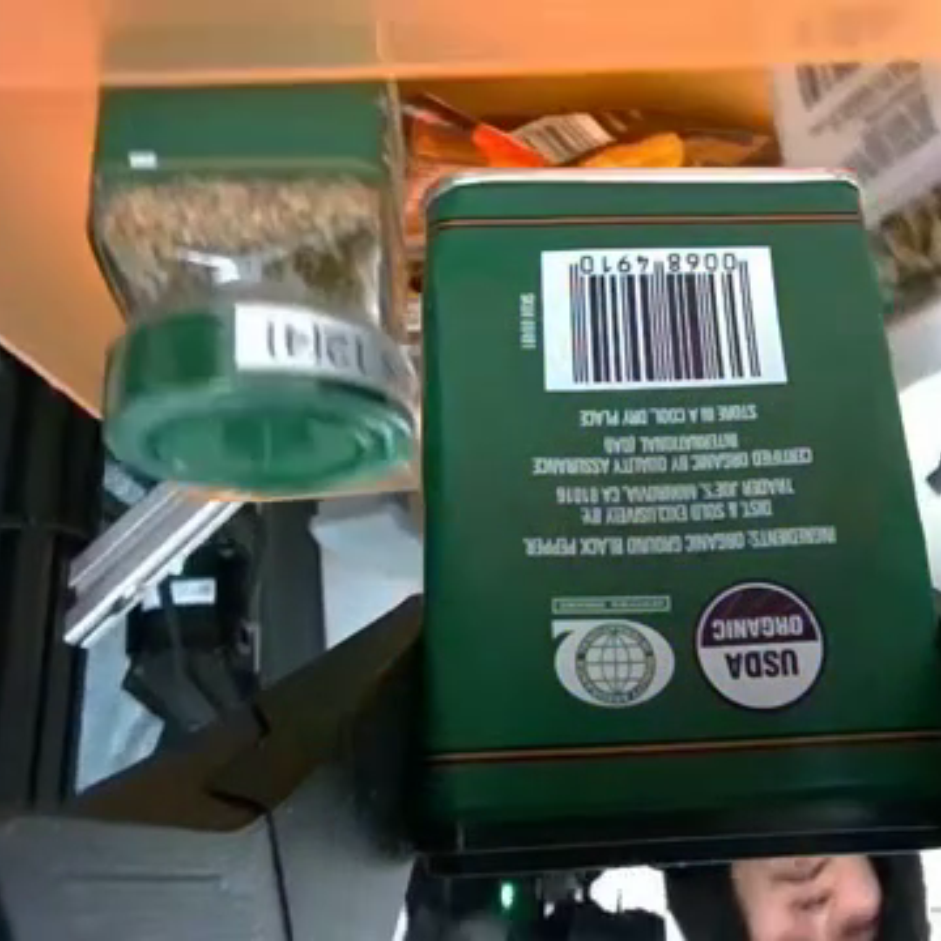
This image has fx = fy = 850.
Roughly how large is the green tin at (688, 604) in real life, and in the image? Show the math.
Real span ~ 7.5 cm
Edges: (688, 173), (688, 837)
Span in the image = 837 - 173 = 664 px
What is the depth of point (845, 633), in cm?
8.8
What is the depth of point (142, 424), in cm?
11.8
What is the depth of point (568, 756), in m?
0.083
